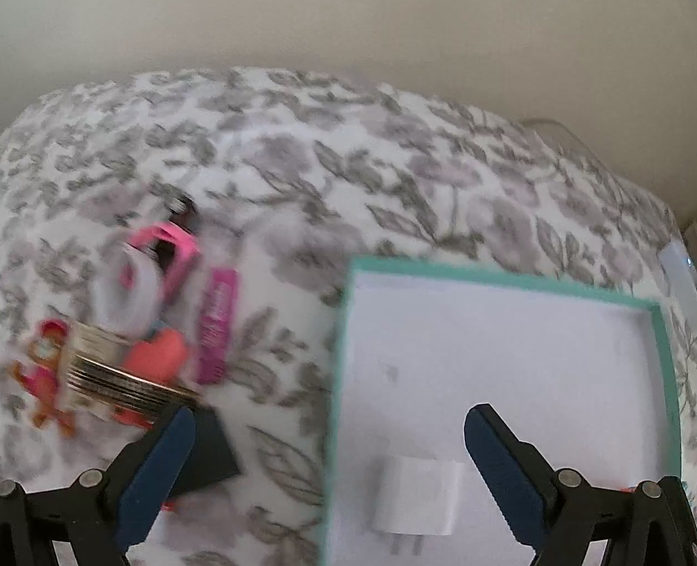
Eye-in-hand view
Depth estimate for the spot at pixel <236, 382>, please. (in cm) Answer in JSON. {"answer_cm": 19.7}
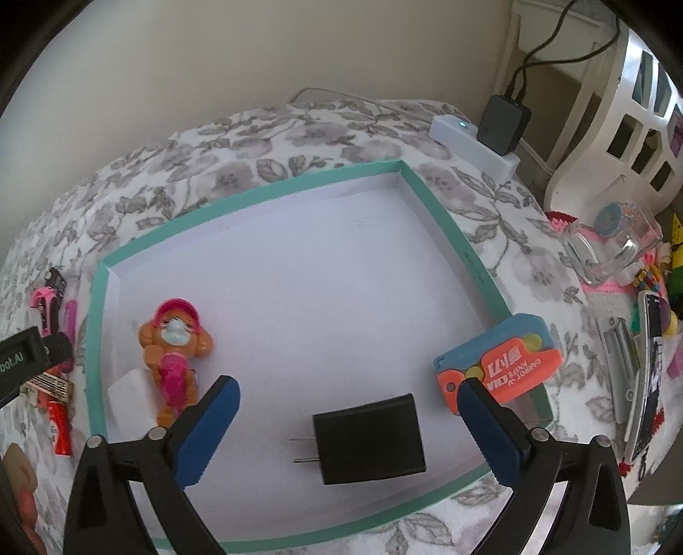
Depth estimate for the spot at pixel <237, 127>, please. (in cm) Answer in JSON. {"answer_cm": 29.2}
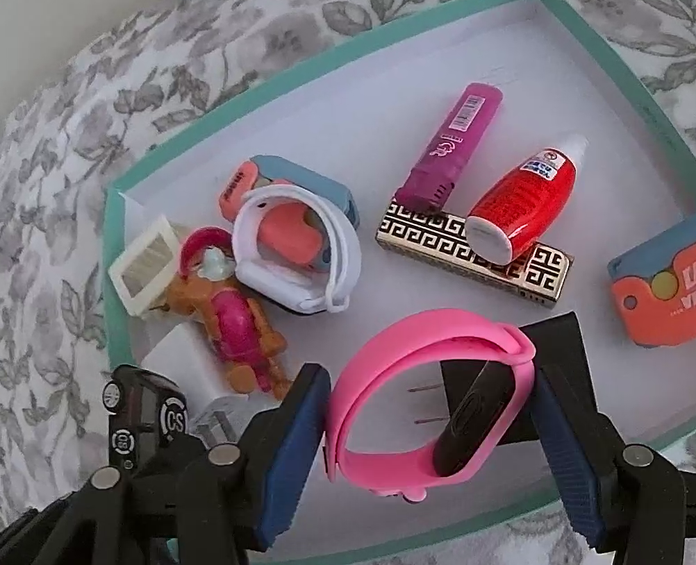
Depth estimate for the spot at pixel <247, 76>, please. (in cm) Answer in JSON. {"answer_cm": 26.8}
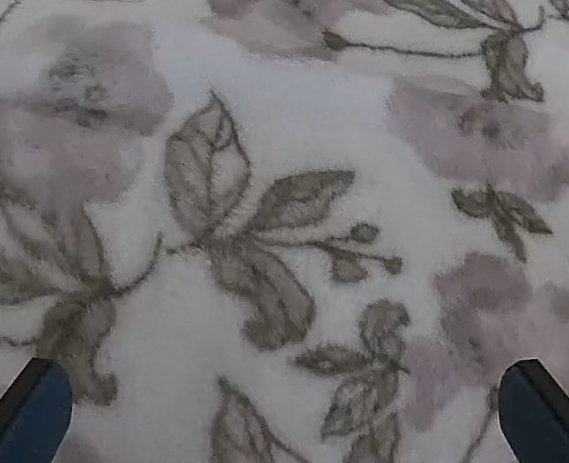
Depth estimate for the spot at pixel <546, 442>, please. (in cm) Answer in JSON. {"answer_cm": 8.9}
